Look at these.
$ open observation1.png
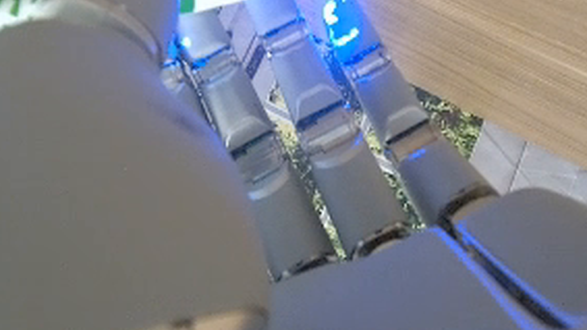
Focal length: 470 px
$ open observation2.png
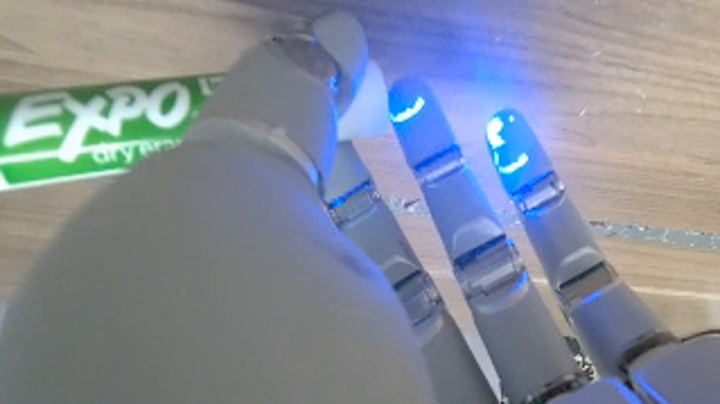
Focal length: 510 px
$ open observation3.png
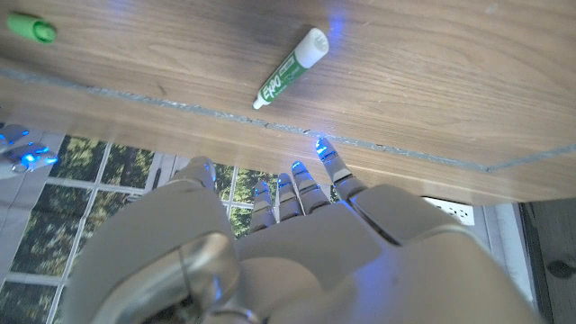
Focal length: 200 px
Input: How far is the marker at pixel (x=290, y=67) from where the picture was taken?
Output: roughly 178mm
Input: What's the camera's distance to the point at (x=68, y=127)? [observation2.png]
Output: roughly 132mm
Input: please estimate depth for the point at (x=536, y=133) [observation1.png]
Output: roughly 458mm
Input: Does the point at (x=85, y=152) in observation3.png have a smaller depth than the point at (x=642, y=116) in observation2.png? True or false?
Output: false
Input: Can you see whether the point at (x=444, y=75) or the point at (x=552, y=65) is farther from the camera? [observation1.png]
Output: the point at (x=444, y=75)
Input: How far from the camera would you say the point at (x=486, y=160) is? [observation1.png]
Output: roughly 494mm
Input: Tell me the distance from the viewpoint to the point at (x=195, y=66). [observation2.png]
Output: roughly 207mm
